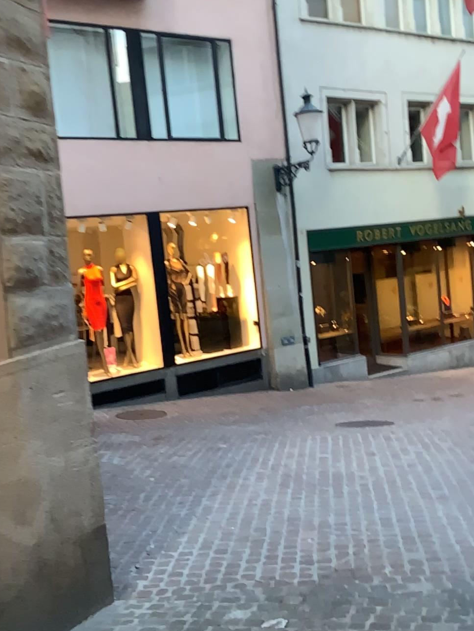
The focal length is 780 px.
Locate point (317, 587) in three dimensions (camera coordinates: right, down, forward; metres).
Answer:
(0.41, 1.39, 4.02)

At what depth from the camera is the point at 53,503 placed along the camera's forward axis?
12.3 ft

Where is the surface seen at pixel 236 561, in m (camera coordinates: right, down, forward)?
(0.00, 1.40, 4.48)

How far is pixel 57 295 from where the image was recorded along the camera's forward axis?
3.86 m

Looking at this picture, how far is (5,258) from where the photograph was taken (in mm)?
3504

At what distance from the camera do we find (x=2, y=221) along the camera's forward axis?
11.4 feet

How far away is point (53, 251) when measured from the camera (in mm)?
3878

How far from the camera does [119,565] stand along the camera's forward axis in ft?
15.1

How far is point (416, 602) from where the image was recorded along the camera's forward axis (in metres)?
3.74

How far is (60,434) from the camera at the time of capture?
12.5ft

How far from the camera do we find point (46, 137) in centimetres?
383
